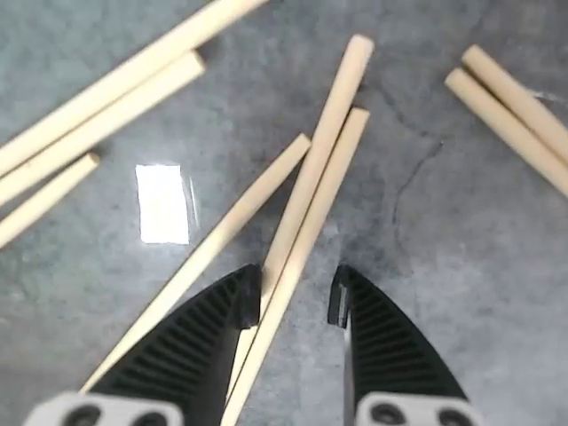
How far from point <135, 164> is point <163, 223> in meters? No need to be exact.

Around 0.02 meters.

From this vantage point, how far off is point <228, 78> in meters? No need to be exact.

Around 0.10 meters.

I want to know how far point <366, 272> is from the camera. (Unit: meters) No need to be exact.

Around 0.12 meters.

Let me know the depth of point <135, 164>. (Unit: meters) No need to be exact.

Around 0.11 meters.

